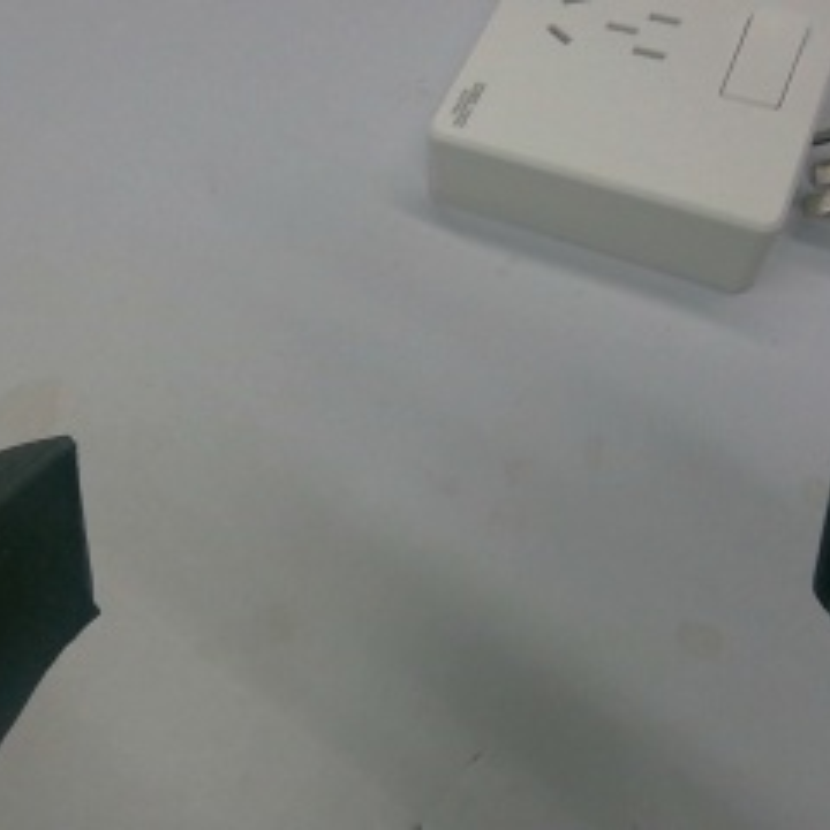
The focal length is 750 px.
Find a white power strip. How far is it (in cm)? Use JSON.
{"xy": [620, 129], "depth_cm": 17.9}
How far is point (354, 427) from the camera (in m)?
0.183
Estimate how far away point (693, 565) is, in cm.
16.0
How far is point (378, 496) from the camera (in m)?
0.175
